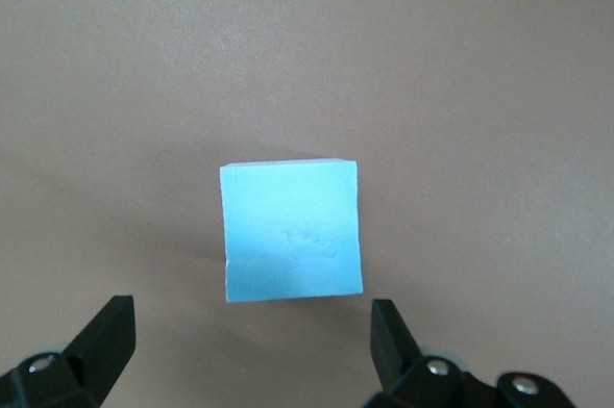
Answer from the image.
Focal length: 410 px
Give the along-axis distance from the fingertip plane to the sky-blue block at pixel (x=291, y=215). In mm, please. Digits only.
23
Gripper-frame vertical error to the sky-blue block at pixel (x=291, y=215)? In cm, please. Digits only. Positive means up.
3.2
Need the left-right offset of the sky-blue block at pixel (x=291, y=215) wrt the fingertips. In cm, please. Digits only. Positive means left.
-1.5
